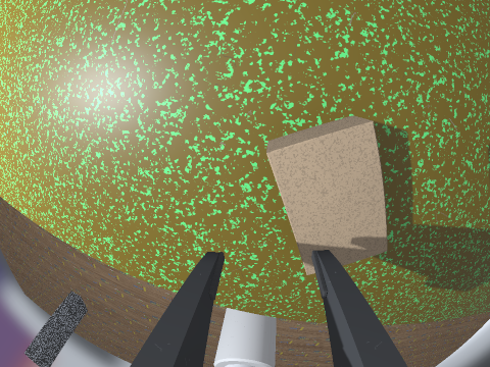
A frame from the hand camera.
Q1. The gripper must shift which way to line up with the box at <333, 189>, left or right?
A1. right

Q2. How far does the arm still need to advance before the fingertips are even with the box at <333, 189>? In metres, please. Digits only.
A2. 0.021

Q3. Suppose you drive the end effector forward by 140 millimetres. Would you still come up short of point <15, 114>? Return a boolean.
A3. false

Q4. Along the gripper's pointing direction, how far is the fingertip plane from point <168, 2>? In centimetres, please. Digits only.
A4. 5.7

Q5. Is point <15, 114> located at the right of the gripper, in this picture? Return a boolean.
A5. false

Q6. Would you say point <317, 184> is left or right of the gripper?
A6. right

